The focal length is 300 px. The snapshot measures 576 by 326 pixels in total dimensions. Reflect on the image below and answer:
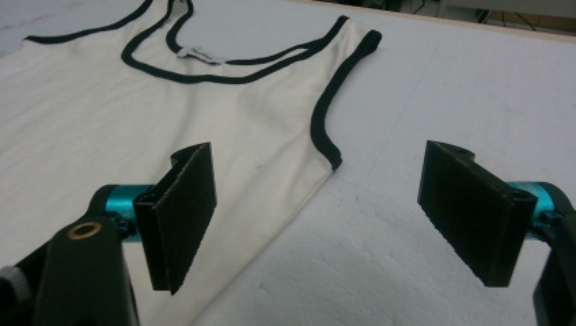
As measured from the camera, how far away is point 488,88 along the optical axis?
0.22 m

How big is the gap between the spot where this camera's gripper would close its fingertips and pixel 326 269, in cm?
4.2

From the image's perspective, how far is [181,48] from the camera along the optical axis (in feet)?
0.97

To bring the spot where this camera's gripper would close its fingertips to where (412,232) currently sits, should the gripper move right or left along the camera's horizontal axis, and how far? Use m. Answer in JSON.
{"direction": "right", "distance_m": 0.049}

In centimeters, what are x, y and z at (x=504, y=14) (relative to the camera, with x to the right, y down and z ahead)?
(110.5, -75.6, 149.2)

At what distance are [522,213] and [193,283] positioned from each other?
114mm

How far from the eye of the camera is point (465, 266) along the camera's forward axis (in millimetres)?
123

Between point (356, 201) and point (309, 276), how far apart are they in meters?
0.05

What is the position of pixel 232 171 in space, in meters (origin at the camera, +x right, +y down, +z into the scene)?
(-0.031, 0.005, 0.168)

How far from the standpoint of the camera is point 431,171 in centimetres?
9.6

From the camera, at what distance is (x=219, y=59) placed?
273 millimetres

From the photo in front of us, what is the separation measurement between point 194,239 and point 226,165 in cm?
8.9

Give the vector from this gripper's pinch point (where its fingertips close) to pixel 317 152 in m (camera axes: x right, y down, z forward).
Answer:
(0.009, -0.012, 0.065)

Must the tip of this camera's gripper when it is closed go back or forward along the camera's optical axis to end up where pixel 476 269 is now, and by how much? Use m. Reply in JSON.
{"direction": "back", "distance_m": 0.035}

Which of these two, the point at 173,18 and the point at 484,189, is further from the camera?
the point at 173,18

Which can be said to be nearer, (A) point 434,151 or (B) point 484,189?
(B) point 484,189

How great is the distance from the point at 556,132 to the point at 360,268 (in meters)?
0.16

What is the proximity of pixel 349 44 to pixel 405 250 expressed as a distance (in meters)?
0.21

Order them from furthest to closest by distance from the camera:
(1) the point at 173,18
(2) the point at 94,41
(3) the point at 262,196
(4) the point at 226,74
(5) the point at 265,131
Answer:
1. (1) the point at 173,18
2. (2) the point at 94,41
3. (4) the point at 226,74
4. (5) the point at 265,131
5. (3) the point at 262,196

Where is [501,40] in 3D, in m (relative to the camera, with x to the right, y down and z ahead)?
(0.202, -0.116, 0.276)

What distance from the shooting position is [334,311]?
114 mm

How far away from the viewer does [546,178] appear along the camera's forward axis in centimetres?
15.6

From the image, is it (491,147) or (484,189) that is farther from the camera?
(491,147)

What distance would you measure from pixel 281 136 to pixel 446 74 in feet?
0.49

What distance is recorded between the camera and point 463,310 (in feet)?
0.36

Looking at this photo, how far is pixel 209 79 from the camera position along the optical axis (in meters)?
0.25

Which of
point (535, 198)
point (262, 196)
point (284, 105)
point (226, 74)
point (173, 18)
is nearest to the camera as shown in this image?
point (535, 198)
